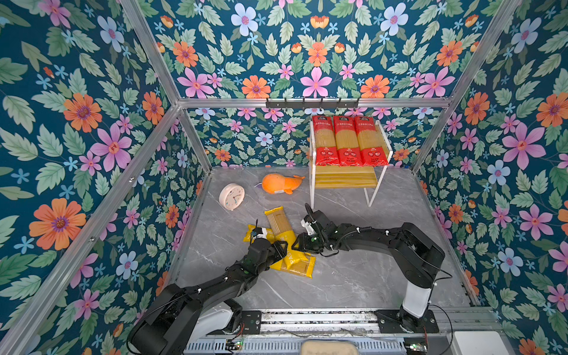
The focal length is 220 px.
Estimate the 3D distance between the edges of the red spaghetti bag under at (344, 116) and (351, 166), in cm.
26.6
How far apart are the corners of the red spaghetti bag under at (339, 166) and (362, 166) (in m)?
0.081
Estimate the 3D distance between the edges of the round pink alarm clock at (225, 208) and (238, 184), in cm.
13.0
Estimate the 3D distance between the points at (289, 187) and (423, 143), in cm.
73.6
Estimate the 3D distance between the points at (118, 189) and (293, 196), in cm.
69.1
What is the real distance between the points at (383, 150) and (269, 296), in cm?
69.2
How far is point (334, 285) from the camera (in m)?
0.839
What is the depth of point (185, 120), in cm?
100.4
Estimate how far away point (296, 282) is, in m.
0.852
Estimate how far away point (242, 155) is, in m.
1.205
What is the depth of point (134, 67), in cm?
73.6
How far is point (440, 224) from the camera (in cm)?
105.8
